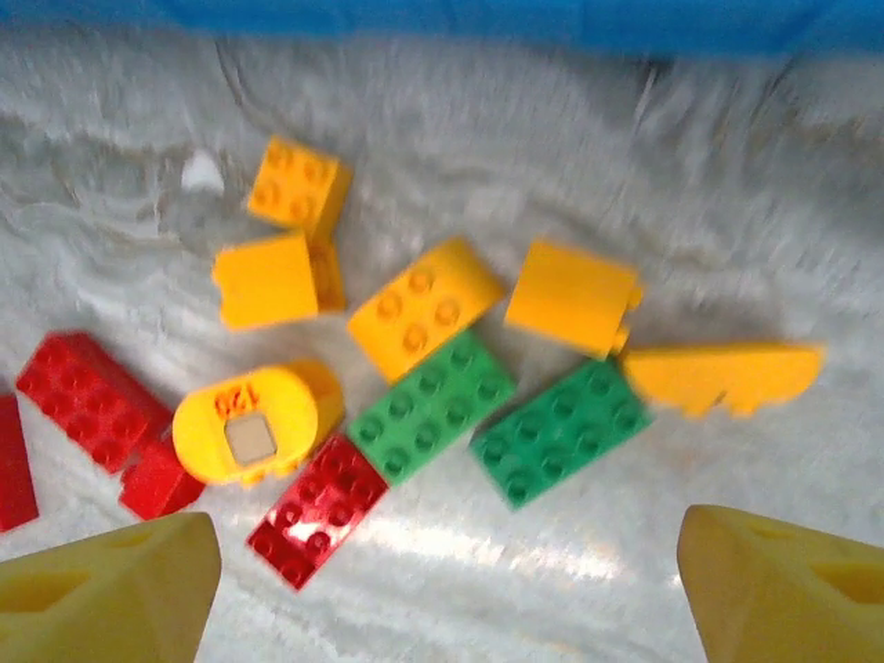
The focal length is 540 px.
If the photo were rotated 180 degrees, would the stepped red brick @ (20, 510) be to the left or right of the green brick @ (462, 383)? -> right
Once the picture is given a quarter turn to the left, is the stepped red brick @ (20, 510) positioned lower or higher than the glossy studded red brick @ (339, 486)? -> lower
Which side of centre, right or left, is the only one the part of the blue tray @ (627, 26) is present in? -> right
